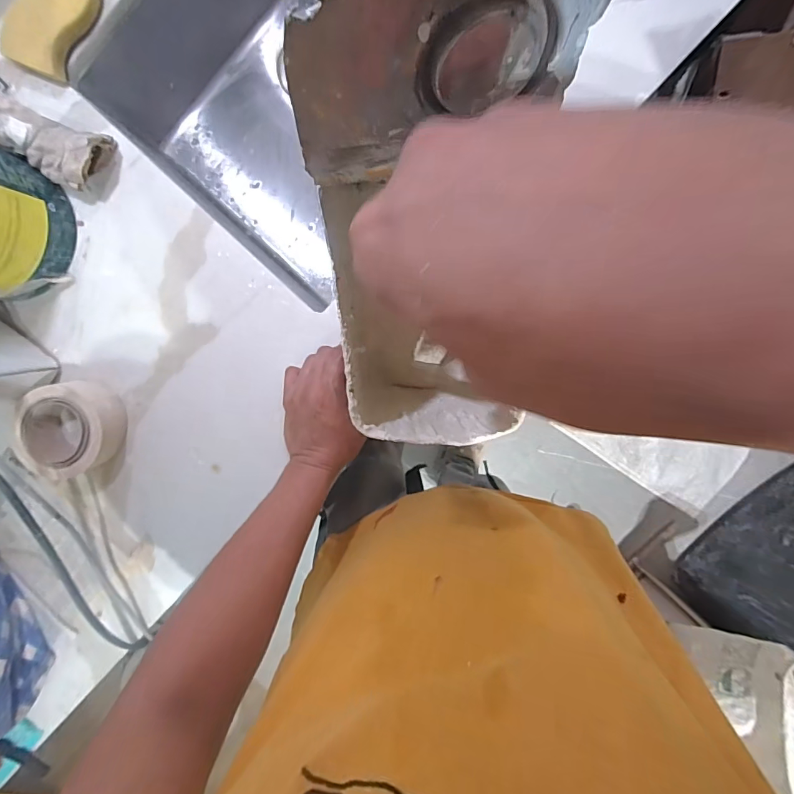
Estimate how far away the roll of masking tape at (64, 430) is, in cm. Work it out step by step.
Opposite edges: (14, 430), (127, 430)
Physical size ≈ 13.2 cm
Apparent size = 127 - 14 = 113 px
Focal length ≈ 430 px
Depth = focal length * physical size / apparent size = 430 * 13.2 / 113 = 50.2 cm
